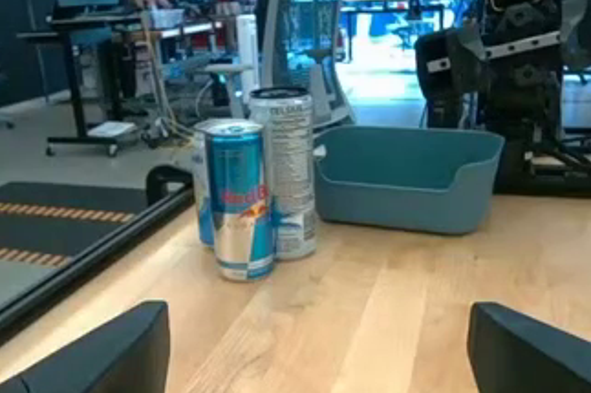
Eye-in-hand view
### the blue can seen at (x=233, y=136) broader than 100 millimetres
no

### What depth would a depth sensor at the camera report for the blue can seen at (x=233, y=136)?
525 millimetres

